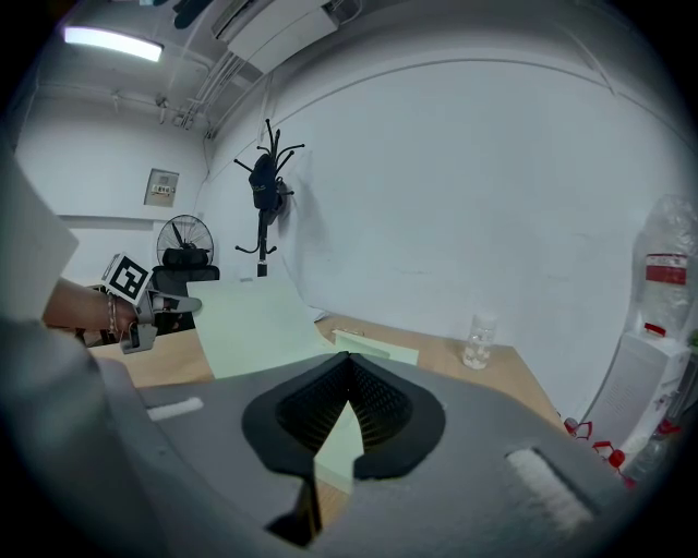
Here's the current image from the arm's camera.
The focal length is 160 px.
### Does the surface at [326, 304] or the surface at [445, 273] sit farther from the camera?
The surface at [326, 304]

### checking depth order, the surface at [410, 275] or the surface at [343, 194] nearer the camera?
The surface at [410, 275]

### Let me know whether the surface at [224, 168] is farther from the camera than 25in.
Yes

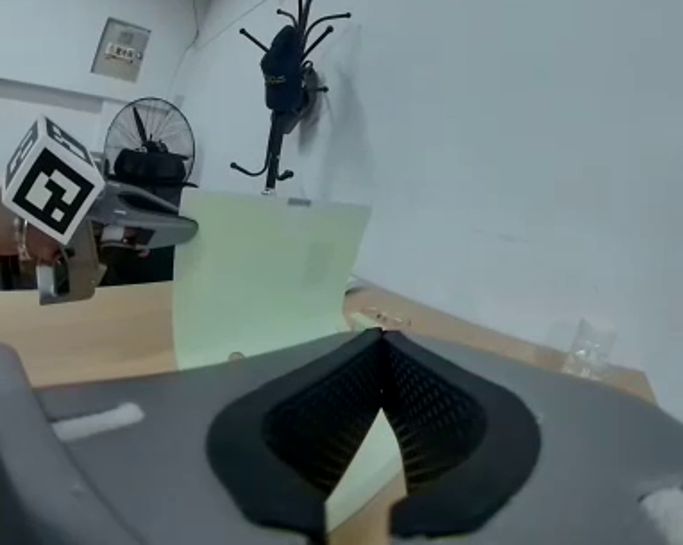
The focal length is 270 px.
### Does the surface at [456, 236] or the surface at [399, 345] sit farther from the camera?
The surface at [456, 236]

### checking depth order, the surface at [238, 49] or the surface at [286, 63] nearer the camera?
The surface at [286, 63]

### Let me know whether the surface at [472, 317] is farther from the camera than 10in.
Yes

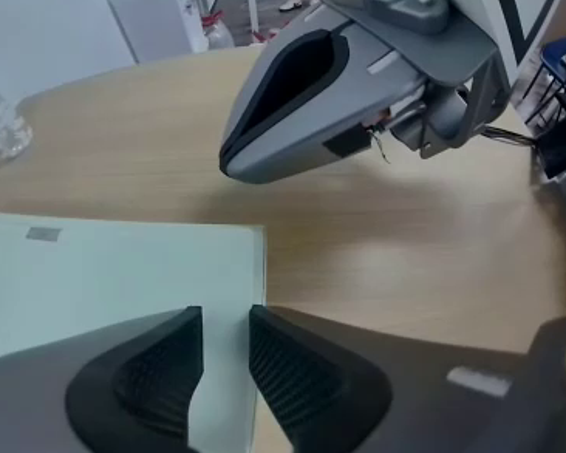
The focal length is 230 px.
### Does the surface at [399, 260] or the surface at [340, 326] sit farther from the camera?
The surface at [399, 260]

### checking depth order, the surface at [166, 152] or the surface at [135, 79] nearer the camera?
The surface at [166, 152]

### Let me know whether the surface at [246, 23] is farther from the camera than 200in.
No

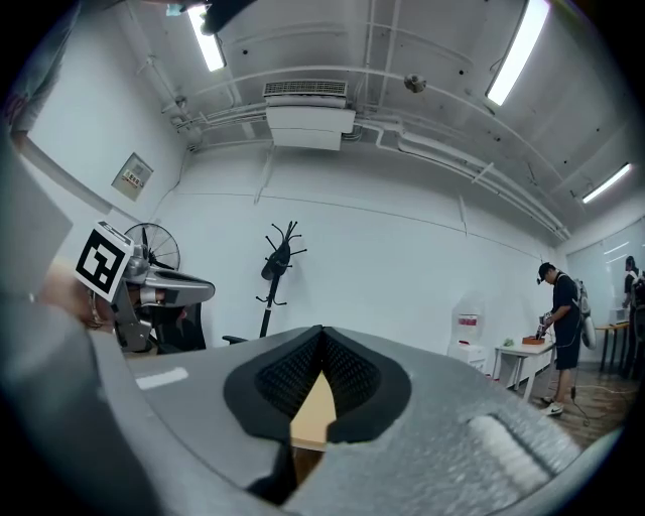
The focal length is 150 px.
### checking depth order, the surface at [259, 187] or the surface at [425, 319] nearer the camera?
The surface at [425, 319]

### Let me know whether the surface at [345, 267] is farther from the camera than 100in.
No

